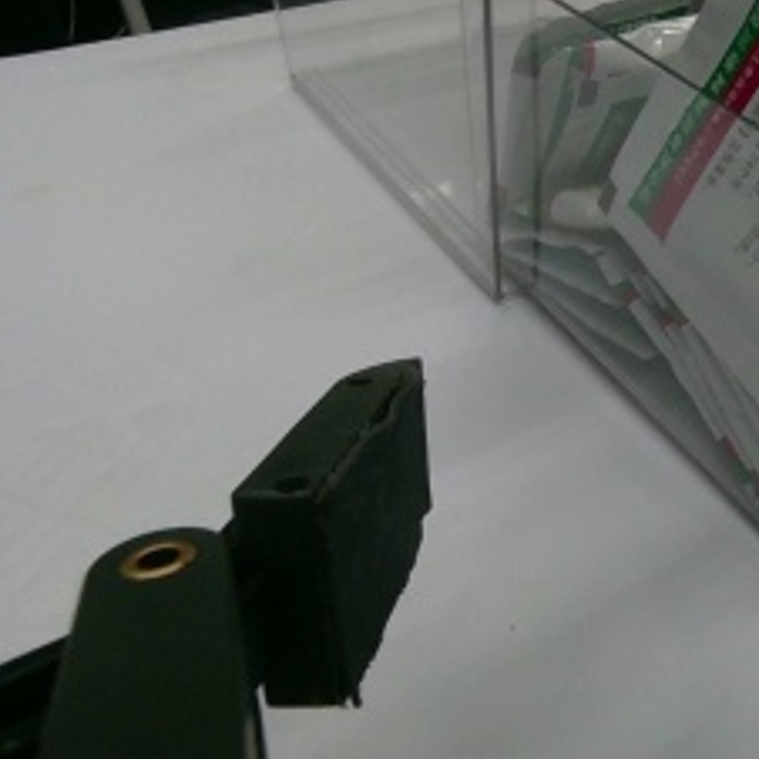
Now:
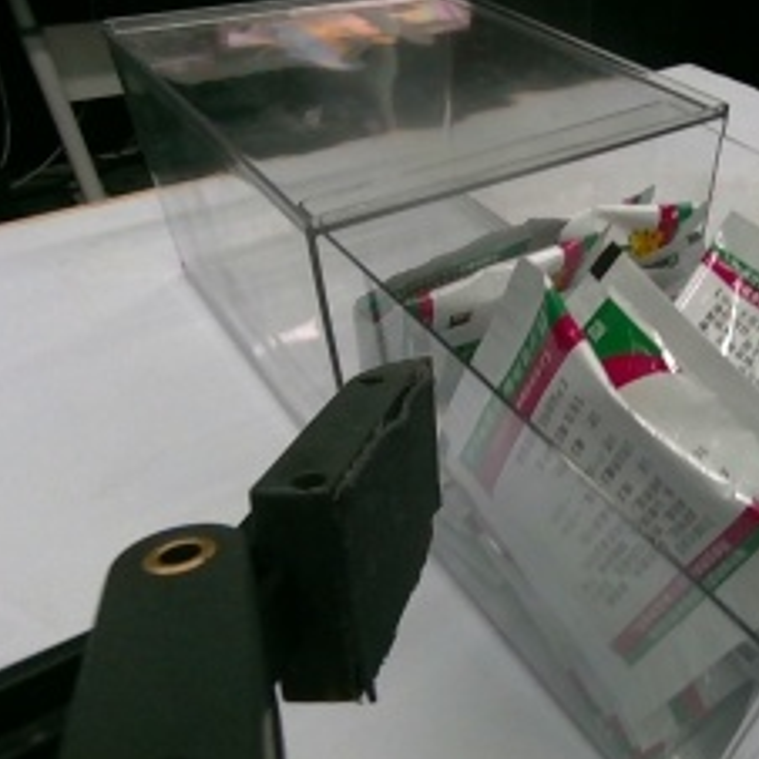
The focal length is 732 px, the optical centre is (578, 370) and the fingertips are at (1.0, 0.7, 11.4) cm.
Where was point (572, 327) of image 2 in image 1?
out of view
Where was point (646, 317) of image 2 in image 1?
out of view
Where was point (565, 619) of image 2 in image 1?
[736, 367]
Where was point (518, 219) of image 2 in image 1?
out of view
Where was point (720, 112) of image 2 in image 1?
out of view
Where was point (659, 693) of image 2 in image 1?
out of view
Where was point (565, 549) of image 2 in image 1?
[752, 279]
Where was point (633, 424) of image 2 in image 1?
out of view
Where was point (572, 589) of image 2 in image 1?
[753, 326]
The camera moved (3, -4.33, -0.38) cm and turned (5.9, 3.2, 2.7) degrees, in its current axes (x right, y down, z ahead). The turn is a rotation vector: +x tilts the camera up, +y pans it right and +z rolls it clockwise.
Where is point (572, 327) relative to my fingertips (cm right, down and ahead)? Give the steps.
In image 1: out of view, so can't triangulate
Depth ≈ 14.1 cm
Right of the camera = (x − centre x) × depth / focal length = (572 − 578) × 14.1 / 732 = -0.1 cm
Down from the camera = (y − centre y) × depth / focal length = (327 − 370) × 14.1 / 732 = -0.8 cm
From the fingertips = (right, down, depth) − fingertips = (-0.1, -0.8, 14.1) − (1.0, 0.7, 11.4) = (-1.1, -1.5, 2.7) cm
Would the fingertips close on that exact spot? no
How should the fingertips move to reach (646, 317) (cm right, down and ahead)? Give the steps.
In image 1: out of view, so can't triangulate
Depth ≈ 16.0 cm
Right of the camera = (x − centre x) × depth / focal length = (646 − 578) × 16.0 / 732 = 1.5 cm
Down from the camera = (y − centre y) × depth / focal length = (317 − 370) × 16.0 / 732 = -1.2 cm
From the fingertips = (right, down, depth) − fingertips = (1.5, -1.2, 16.0) − (1.0, 0.7, 11.4) = (0.5, -1.9, 4.6) cm
Would the fingertips close on that exact spot? no
